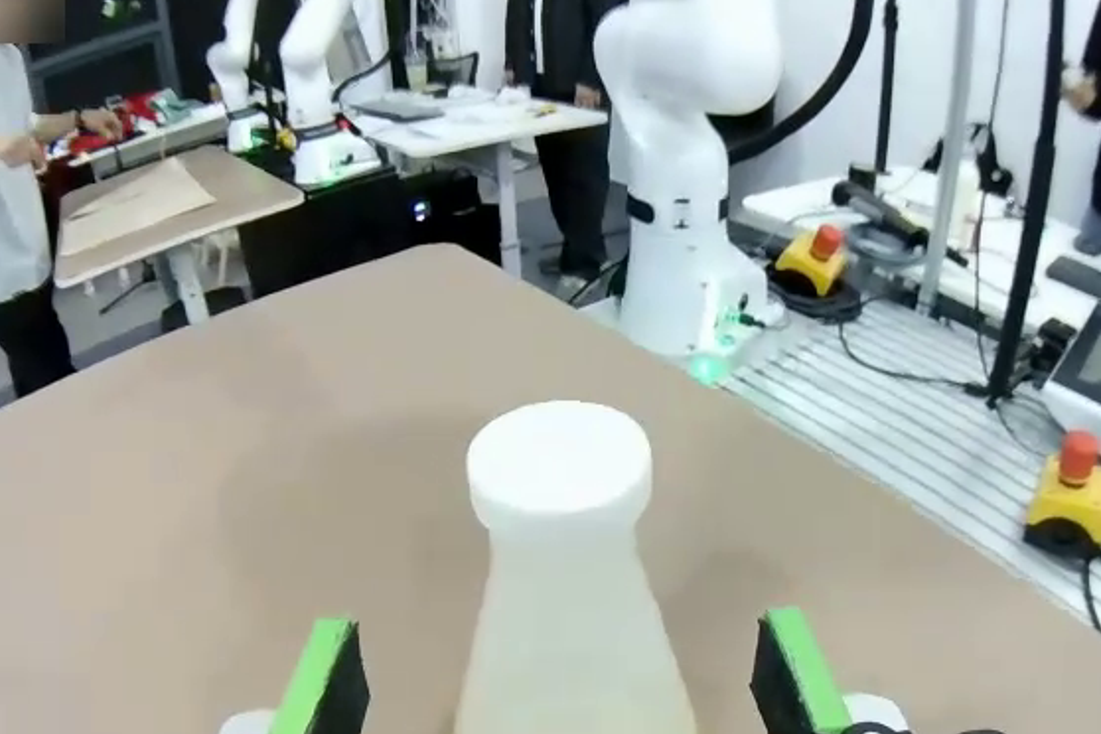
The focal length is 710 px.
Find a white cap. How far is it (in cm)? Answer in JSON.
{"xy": [553, 464], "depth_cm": 19.2}
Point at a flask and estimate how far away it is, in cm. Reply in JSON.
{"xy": [575, 725], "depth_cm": 22.1}
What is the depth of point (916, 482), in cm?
64.1
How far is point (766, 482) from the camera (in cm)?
44.2
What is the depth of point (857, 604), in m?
0.355
